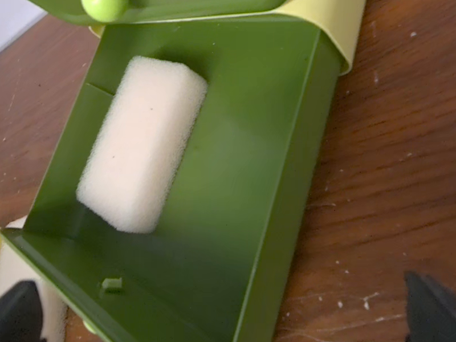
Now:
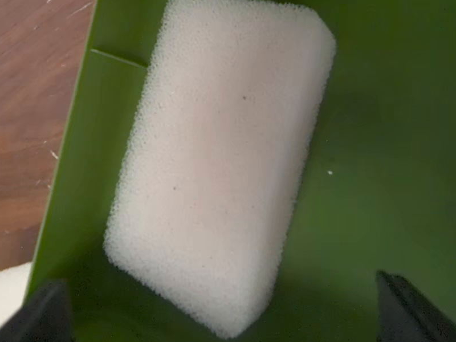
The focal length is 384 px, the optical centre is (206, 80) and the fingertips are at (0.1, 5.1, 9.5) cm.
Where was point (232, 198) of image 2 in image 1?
[137, 160]
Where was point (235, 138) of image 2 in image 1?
[144, 130]
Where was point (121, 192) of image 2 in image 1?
[89, 162]
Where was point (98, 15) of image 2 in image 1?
[92, 66]
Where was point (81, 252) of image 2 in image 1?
[65, 197]
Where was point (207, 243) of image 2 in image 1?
[122, 184]
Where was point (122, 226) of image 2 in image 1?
[86, 179]
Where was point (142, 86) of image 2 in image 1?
[109, 105]
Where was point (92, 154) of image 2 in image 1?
[78, 140]
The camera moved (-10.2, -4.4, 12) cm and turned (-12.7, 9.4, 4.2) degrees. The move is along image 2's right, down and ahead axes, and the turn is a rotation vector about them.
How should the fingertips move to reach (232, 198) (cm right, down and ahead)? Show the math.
Same point in image 1: (137, 160)
Lens distortion: small
Without the rotation = (137, 160) rotated by (12.7, -9.4, -4.2) degrees = (75, 82)
Disparity in x = 75 - 232 = -157 px
Pixels from centre = 75 - 206 = -131 px
Depth = (focal length × move right - pixels from centre × move ahead) / disparity = (384 × (-10.2) - (-131) × 12) / (-157) = (-3916.8 - (-1572)) / (-157) = -2344.8 / (-157) = 14.9 cm
Right of the camera ≈ 1.0 cm
Down from the camera ≈ 4.3 cm
Offset = (right, down, depth) - fingertips = (1.0, 4.3, 14.9) - (0.1, 5.1, 9.5) = (0.9, -0.8, 5.4) cm
Would closing now pinch that exact spot? no
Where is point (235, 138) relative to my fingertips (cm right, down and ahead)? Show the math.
Same point in image 1: (144, 130)
Lens distortion: small
Without the rotation = (144, 130) rotated by (12.7, -9.4, -4.2) degrees = (78, 52)
Disparity in x = 78 - 235 = -157 px
Pixels from centre = 78 - 206 = -128 px
Depth = (focal length × move right - pixels from centre × move ahead) / disparity = (384 × (-10.2) - (-128) × 12) / (-157) = (-3916.8 - (-1536)) / (-157) = -2380.8 / (-157) = 15.2 cm
Right of the camera ≈ 1.2 cm
Down from the camera ≈ 2.1 cm
Offset = (right, down, depth) - fingertips = (1.2, 2.1, 15.2) - (0.1, 5.1, 9.5) = (1.1, -3.0, 5.7) cm
Would closing now pinch that exact spot? no
